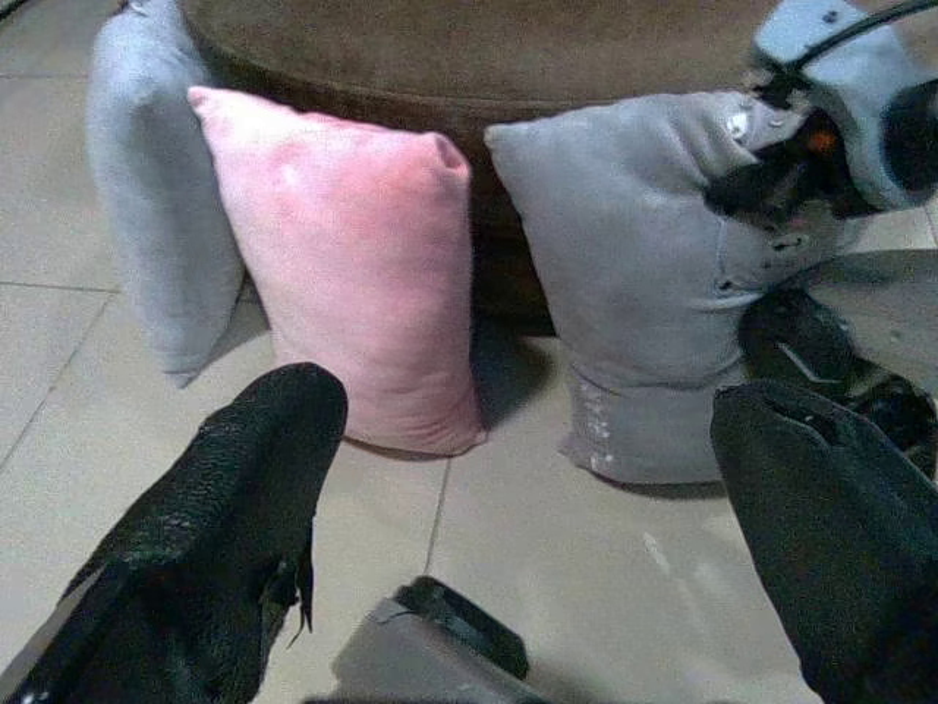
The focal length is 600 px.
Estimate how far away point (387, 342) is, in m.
0.504
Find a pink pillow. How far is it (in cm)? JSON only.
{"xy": [349, 211], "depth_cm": 43.7}
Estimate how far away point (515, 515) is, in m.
0.610
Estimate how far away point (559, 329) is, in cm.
51.0
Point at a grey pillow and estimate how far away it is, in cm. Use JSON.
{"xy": [650, 277], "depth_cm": 40.6}
